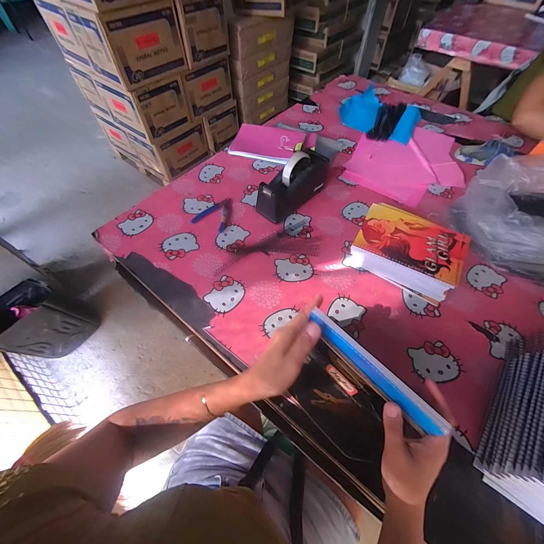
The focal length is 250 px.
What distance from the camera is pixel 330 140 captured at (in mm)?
856

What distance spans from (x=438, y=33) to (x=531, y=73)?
1.00 meters

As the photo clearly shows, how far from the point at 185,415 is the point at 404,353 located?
1.283ft

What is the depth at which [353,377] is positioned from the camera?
0.36m

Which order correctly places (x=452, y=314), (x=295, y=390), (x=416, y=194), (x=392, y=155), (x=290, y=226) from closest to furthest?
(x=295, y=390), (x=452, y=314), (x=290, y=226), (x=416, y=194), (x=392, y=155)

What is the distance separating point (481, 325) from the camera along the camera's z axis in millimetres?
506

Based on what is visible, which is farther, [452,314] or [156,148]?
[156,148]

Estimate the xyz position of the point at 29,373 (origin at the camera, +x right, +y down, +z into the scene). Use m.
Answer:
(-1.158, 0.487, 1.212)

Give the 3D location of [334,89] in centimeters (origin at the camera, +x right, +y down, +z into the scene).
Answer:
(26.7, -77.6, 107.7)

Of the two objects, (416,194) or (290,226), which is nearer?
(290,226)

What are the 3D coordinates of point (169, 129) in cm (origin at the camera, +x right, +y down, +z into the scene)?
(-70.1, -97.4, 173.8)

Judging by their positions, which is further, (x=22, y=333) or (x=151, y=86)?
(x=151, y=86)

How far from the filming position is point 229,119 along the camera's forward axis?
209.5 centimetres

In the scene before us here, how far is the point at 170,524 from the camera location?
0.21m

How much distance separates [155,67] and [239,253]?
158.1cm

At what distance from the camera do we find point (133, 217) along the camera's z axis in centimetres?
66.2

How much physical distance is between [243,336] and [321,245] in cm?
28.2

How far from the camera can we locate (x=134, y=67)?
1396 millimetres

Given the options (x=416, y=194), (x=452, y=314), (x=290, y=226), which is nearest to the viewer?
(x=452, y=314)

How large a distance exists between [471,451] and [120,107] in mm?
2293

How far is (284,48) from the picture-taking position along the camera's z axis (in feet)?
6.85

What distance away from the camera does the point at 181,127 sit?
1.80m

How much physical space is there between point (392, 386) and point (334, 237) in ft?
1.26
